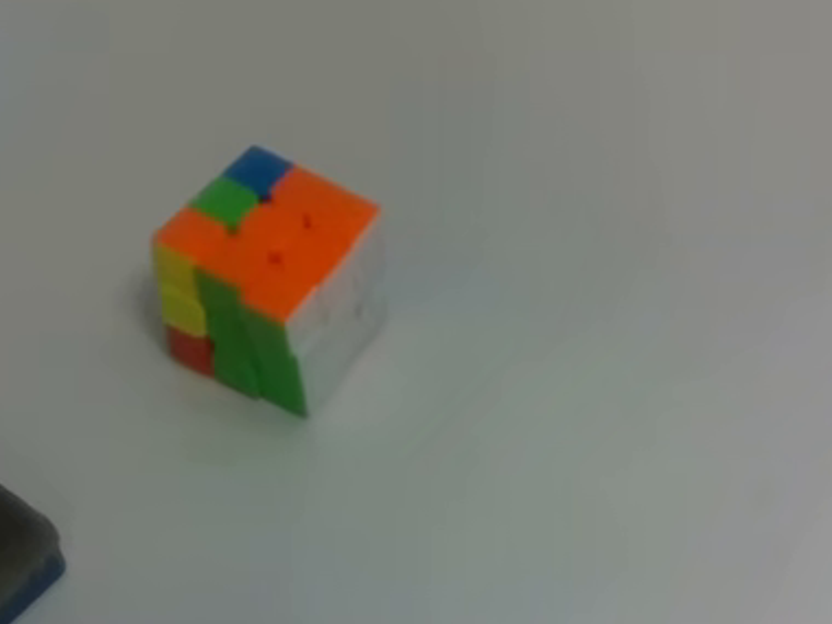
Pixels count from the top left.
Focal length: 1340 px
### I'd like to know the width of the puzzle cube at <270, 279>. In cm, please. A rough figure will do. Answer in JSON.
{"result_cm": 8}

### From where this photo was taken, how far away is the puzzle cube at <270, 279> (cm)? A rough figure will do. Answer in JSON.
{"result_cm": 42}

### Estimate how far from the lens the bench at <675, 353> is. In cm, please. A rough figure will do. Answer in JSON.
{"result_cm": 47}

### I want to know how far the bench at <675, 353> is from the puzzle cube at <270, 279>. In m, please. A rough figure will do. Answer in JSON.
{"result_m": 0.15}

